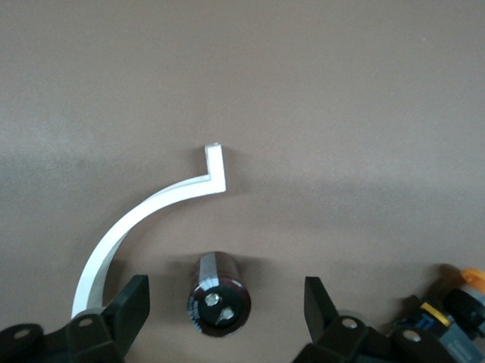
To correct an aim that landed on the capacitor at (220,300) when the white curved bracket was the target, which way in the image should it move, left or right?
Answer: left
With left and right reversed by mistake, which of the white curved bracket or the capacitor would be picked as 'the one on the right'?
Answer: the white curved bracket
